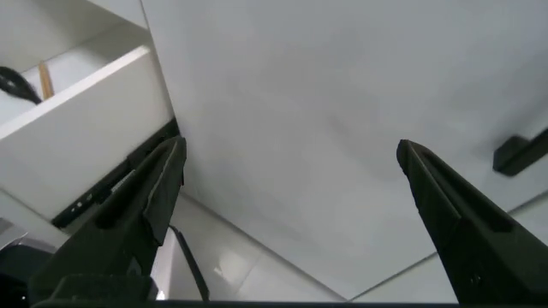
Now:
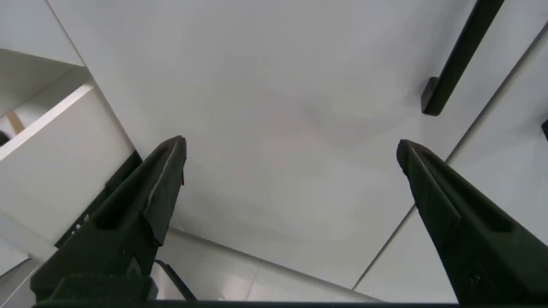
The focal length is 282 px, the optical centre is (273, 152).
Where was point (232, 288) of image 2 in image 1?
[232, 266]
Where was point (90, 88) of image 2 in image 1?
[146, 51]
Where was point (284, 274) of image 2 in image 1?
[285, 265]
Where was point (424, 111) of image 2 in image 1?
[496, 168]
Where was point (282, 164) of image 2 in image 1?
[319, 172]
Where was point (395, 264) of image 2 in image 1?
[402, 293]
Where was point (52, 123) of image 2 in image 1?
[106, 79]
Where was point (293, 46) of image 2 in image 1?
[371, 65]
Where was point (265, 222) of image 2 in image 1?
[282, 217]
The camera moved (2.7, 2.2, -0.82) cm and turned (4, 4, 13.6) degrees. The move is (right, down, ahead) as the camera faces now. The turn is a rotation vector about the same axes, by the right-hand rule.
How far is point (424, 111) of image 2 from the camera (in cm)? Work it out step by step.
Match in image 1: (496, 168)
Lens distortion: small
With the camera's turn undone = (496, 168) rotated by (-4, -4, -13.6) degrees = (466, 138)
Shift in x = 466 - 424 = 42 px
Pixels from centre = 466 - 273 = 193 px
Depth = (focal length * move right - pixels from centre * move ahead) / shift = (282 * 2.7 - 193 * (-0.82)) / 42 = (761.4 - (-158.26)) / 42 = 919.66 / 42 = 21.9 cm
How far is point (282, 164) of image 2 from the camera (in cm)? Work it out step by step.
Match in image 1: (319, 172)
Lens distortion: small
With the camera's turn undone = (319, 172) rotated by (-4, -4, -13.6) degrees = (305, 182)
Shift in x = 305 - 282 = 23 px
Pixels from centre = 305 - 273 = 32 px
Depth = (focal length * move right - pixels from centre * move ahead) / shift = (282 * 2.7 - 32 * (-0.82)) / 23 = (761.4 - (-26.24)) / 23 = 787.64 / 23 = 34.2 cm
